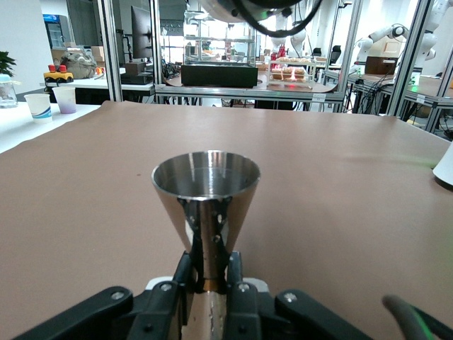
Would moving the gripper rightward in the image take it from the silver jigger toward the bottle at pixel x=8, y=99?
no
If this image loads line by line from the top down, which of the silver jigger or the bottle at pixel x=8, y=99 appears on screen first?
the bottle
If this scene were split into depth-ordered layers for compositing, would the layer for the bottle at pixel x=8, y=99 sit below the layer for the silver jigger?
yes
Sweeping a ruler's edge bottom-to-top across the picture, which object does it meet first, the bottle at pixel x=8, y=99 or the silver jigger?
the silver jigger
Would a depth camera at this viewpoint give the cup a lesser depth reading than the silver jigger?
no
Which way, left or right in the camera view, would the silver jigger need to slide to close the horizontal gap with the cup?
left
